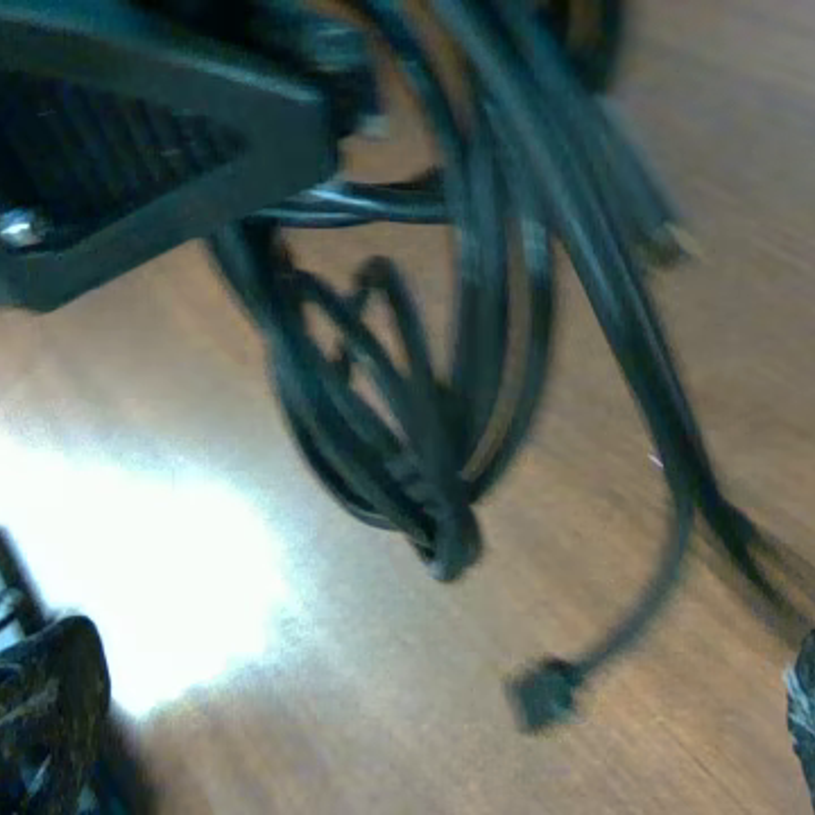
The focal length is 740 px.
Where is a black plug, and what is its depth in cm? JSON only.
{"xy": [539, 691], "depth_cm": 37.4}
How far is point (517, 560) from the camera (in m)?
0.41
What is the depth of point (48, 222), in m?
0.14
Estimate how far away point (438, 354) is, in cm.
48.1
